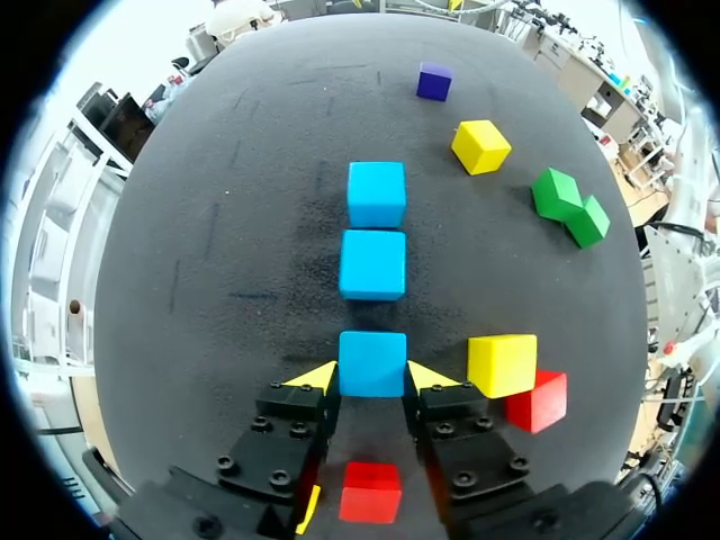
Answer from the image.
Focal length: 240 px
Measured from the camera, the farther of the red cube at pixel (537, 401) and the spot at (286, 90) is the spot at (286, 90).
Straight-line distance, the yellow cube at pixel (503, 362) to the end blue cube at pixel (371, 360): 6.6 cm.
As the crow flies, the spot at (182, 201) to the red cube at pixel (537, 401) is 30.1 cm.
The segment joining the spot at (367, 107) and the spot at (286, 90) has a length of 10.3 cm.
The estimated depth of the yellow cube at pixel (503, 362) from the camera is 10.0 cm.
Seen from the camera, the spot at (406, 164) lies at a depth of 16.0 cm.
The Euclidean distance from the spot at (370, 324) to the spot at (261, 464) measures 9.8 cm.
